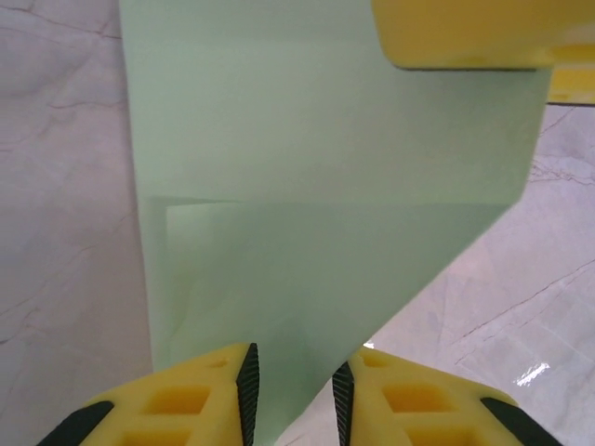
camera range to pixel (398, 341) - 12.2 cm
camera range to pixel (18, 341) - 8.3 cm
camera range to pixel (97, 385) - 8.9 cm
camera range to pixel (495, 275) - 13.9 cm
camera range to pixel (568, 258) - 15.6 cm
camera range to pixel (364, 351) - 8.2 cm
